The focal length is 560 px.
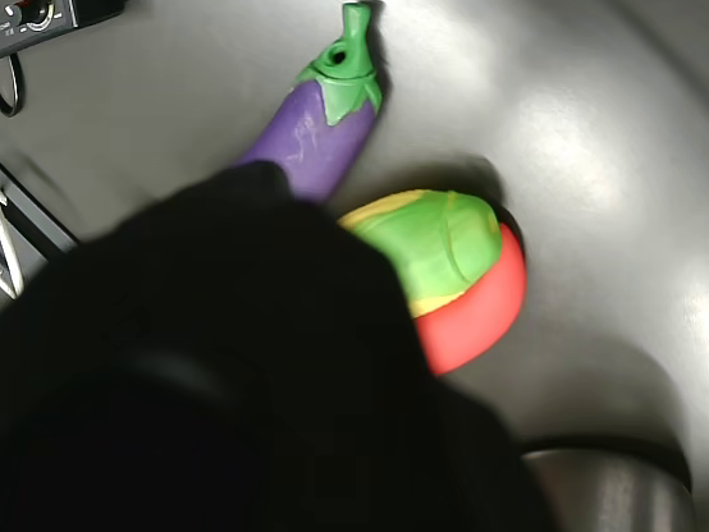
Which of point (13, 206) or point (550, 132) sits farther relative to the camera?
point (13, 206)

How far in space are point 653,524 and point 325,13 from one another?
0.990 ft

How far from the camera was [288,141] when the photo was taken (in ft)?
0.745

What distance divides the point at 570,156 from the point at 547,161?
0.011 metres

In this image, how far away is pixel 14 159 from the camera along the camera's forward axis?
1.100 ft

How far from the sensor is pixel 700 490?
0.934 feet

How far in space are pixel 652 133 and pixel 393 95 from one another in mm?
115

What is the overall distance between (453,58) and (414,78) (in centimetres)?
2.0

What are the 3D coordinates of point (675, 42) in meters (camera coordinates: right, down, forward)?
(0.131, -0.091, 0.175)

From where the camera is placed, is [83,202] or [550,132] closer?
[550,132]

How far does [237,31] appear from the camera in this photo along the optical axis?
0.785ft

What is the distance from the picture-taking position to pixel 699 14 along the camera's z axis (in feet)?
0.539

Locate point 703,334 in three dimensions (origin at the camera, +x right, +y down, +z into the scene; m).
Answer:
(0.180, 0.034, 0.234)

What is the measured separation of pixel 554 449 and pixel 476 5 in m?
0.246

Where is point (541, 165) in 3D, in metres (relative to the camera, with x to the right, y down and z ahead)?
(0.081, -0.044, 0.225)

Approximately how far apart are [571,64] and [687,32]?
2.23 inches

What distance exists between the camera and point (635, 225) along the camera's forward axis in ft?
0.728

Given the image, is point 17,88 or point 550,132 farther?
point 17,88

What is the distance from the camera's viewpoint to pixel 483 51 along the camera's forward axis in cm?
21.0

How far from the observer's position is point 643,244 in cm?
22.5

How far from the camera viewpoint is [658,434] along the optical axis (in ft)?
0.902
